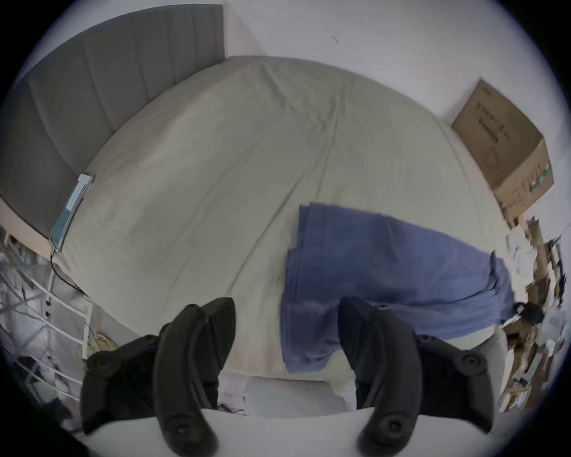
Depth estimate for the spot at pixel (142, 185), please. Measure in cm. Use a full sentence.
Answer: The distance between the lens and the spot at pixel (142, 185) is 19.2cm.
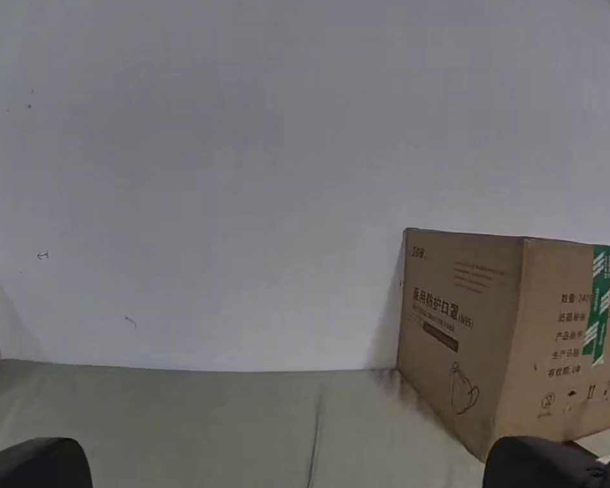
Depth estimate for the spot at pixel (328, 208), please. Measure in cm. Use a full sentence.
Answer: The distance between the lens and the spot at pixel (328, 208) is 116.8cm.
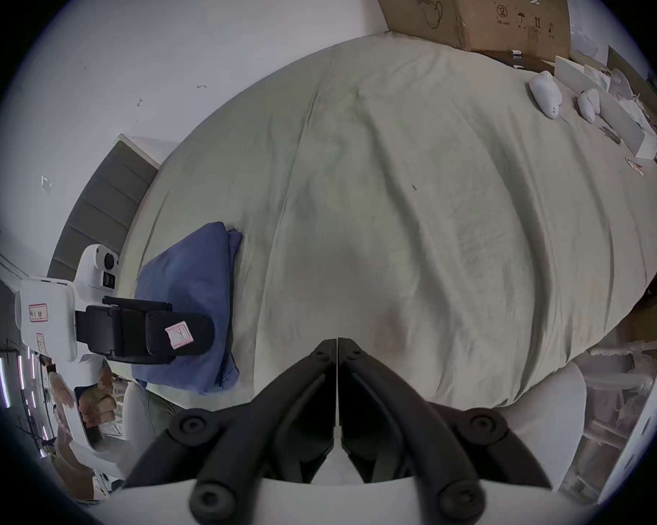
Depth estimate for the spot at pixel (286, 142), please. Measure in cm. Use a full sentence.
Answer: The distance between the lens and the spot at pixel (286, 142) is 26.8cm.
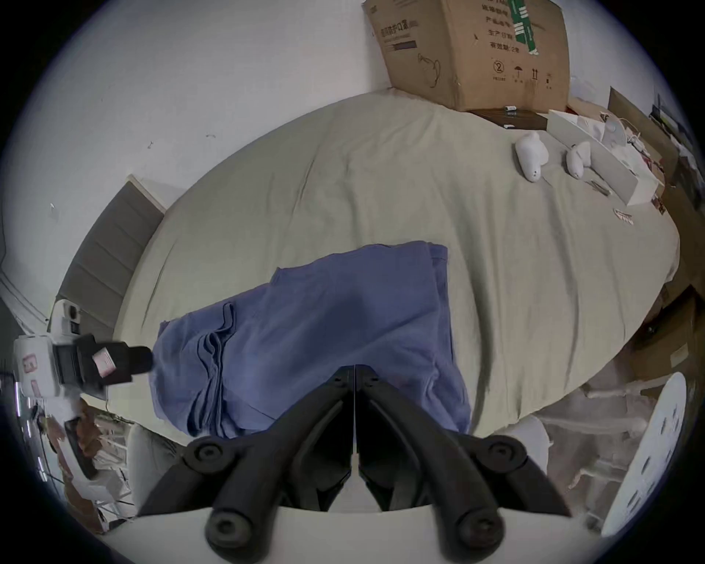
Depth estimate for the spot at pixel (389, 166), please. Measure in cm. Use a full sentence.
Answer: The distance between the lens and the spot at pixel (389, 166) is 30.0cm.
